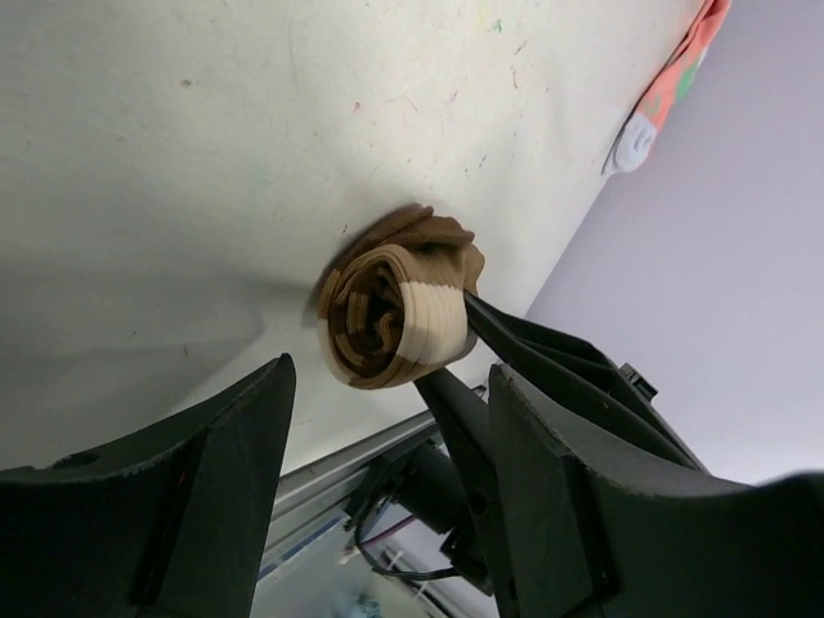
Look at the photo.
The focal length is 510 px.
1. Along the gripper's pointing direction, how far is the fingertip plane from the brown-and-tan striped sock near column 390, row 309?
2.5 centimetres
